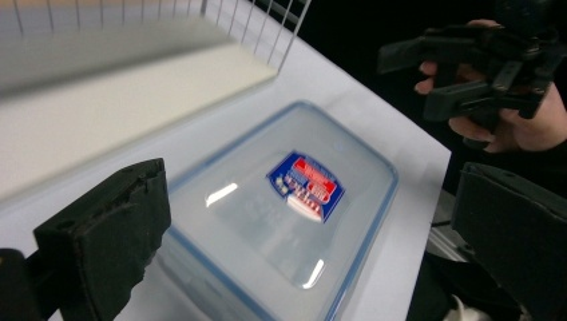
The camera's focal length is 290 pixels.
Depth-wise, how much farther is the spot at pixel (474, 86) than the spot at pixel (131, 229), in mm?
139 millimeters
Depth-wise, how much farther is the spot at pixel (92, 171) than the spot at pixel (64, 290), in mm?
175 millimeters
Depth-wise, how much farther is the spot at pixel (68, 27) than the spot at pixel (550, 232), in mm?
259 millimeters
